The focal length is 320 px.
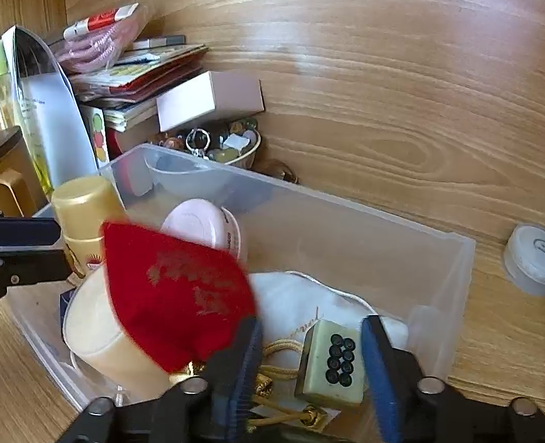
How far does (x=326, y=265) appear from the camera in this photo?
20.7cm

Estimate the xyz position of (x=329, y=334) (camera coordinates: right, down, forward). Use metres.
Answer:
(0.023, 0.047, 0.128)

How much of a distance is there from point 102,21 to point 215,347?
33.4 centimetres

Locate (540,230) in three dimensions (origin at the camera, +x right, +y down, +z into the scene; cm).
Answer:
(23.4, 0.3, 21.0)

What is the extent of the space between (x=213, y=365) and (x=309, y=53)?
0.835 ft

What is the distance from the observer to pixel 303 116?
28.8 cm

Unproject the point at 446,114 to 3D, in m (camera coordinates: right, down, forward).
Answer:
(0.137, -0.089, 0.221)

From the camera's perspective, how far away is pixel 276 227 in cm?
21.3

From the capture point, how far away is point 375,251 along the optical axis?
0.580 ft

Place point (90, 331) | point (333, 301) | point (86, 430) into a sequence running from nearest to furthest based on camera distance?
1. point (86, 430)
2. point (90, 331)
3. point (333, 301)

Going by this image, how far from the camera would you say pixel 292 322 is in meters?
0.147

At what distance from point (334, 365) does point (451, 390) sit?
0.058m

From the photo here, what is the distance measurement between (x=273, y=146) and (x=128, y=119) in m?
0.146

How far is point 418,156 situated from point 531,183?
10.6 cm

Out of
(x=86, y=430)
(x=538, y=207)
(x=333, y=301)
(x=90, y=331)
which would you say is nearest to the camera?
(x=86, y=430)

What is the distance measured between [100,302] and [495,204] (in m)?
0.299

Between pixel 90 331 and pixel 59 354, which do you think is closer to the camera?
pixel 90 331

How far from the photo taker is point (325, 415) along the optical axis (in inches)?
4.27

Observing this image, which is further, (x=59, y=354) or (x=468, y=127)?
(x=468, y=127)

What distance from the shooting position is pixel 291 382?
118 mm

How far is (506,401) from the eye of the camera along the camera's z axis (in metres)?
0.135

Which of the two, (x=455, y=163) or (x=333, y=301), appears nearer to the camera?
(x=333, y=301)

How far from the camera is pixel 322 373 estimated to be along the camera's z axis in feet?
0.376
